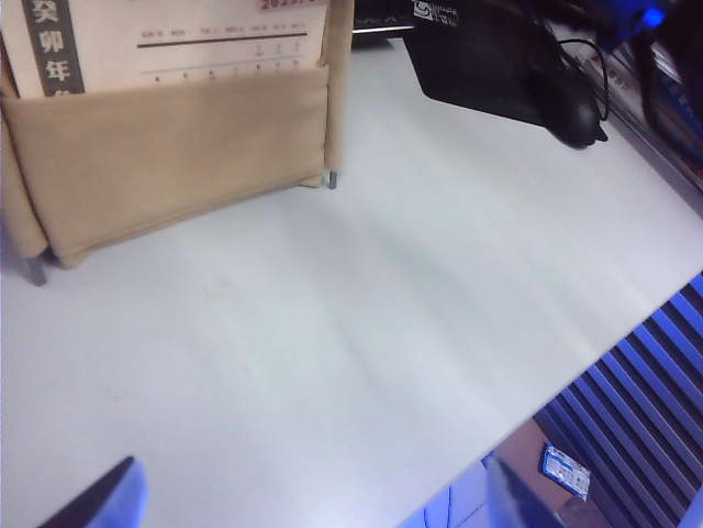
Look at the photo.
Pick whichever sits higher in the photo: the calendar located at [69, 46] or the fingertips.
The calendar located at [69, 46].
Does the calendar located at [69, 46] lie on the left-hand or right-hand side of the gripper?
Left.
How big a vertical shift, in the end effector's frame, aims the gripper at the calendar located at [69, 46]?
2.3 inches up.
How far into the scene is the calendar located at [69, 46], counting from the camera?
8.0 inches.
